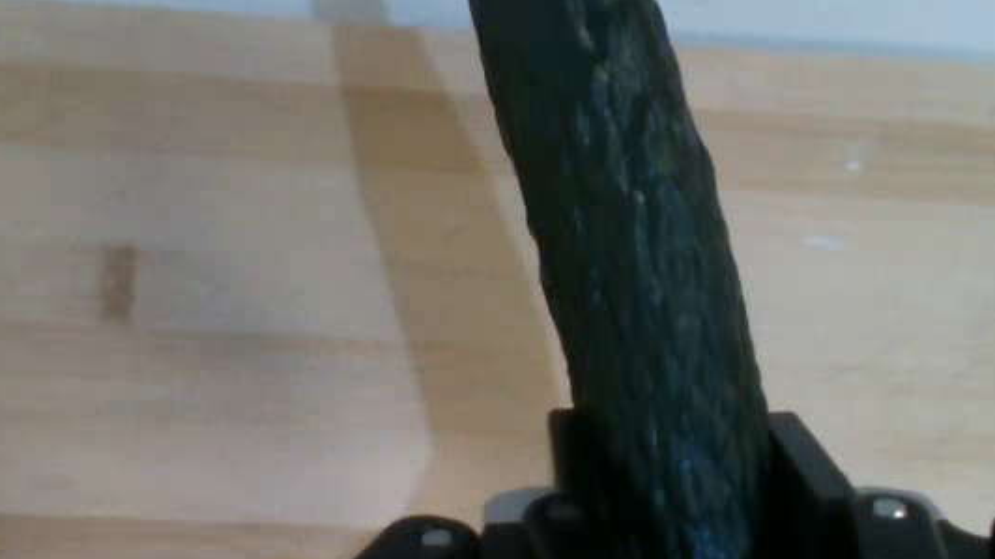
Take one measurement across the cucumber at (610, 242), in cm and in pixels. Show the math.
Actual size ≈ 2.8 cm
Edges: (539, 261), (722, 213)
Size in the image = √((722 − 539)² + (261 − 213)²) = 189 px
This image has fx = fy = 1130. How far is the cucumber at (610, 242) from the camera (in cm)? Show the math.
Distance = focal length × actual size / size in the image = 1130 × 2.8 / 189 = 16.7 cm
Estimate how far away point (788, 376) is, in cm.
30.0
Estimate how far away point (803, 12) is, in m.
0.352
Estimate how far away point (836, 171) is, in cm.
31.9
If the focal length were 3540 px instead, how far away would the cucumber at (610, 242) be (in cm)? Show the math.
Distance = focal length × actual size / size in the image = 3540 × 2.8 / 189 = 52.4 cm
